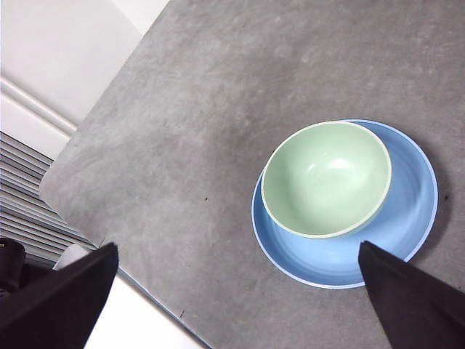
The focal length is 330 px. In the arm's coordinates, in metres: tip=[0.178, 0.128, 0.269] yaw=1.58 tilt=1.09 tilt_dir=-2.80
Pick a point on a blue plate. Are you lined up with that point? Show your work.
Blue plate: at (407, 240)
Where the gripper would land if lowered vertically: (382, 346)
Offset right in the picture ~ 0.046 m
Offset up in the picture ~ 0.087 m
Picture right, in the arm's axes = (cos(yaw), sin(yaw)) = (cos(1.58), sin(1.58)) = (-0.009, 1.000)
Picture up, in the arm's axes = (-sin(yaw), cos(yaw)) = (-1.000, -0.009)
Move = offset right * picture right + offset up * picture up = 0.046 * (-0.009, 1.000) + 0.087 * (-1.000, -0.009) = (-0.087, 0.045) m
New position = tip + move = (0.178, 0.128) + (-0.087, 0.045) = (0.091, 0.173) m
Distance to move = sqrt((-0.087)**2 + 0.045**2) = 0.098 m
Lined up (within 0.02 m)? 0.098 >= 0.02, so no
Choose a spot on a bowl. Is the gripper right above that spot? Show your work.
Bowl: at (326, 179)
Where the gripper would land if lowered vertically: (382, 346)
Offset right in the picture ~ -0.018 m
Offset up in the picture ~ 0.179 m
Picture right, in the arm's axes = (cos(yaw), sin(yaw)) = (cos(1.58), sin(1.58)) = (-0.009, 1.000)
Picture up, in the arm's axes = (-sin(yaw), cos(yaw)) = (-1.000, -0.009)
Move = offset right * picture right + offset up * picture up = -0.018 * (-0.009, 1.000) + 0.179 * (-1.000, -0.009) = (-0.179, -0.020) m
New position = tip + move = (0.178, 0.128) + (-0.179, -0.020) = (-0.001, 0.108) m
Distance to move = sqrt((-0.179)**2 + (-0.020)**2) = 0.180 m
Lined up (within 0.02 m)? 0.180 >= 0.02, so no
